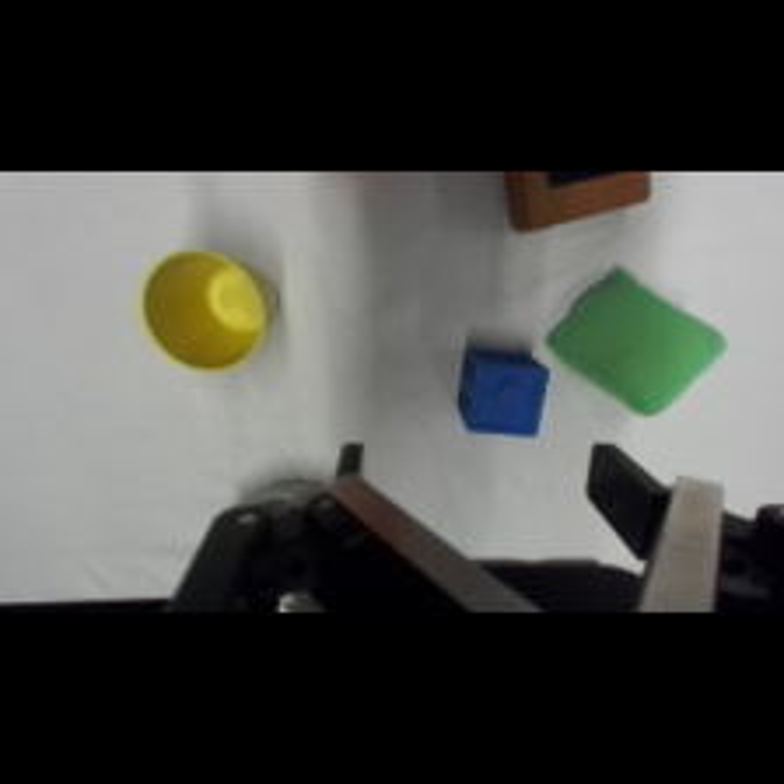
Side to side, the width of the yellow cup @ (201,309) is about 4 inches.
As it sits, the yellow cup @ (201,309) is 3 inches tall.
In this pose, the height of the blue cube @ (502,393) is 2 inches.
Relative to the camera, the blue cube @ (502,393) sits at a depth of 13 inches.
